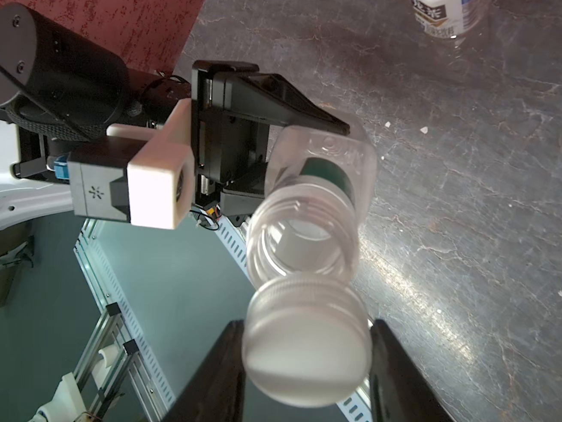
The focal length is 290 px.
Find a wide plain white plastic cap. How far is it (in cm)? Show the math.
Location: (307, 342)
Opposite edges: (243, 340), (370, 340)
Size in the image = 370 − 243 = 127 px
Physical size ≈ 3.6 cm
Depth = focal length × physical size ÷ size in the image = 290 × 3.6 ÷ 127 = 8.2 cm
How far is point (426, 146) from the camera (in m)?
0.38
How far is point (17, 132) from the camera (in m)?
0.23
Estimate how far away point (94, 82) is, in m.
0.19
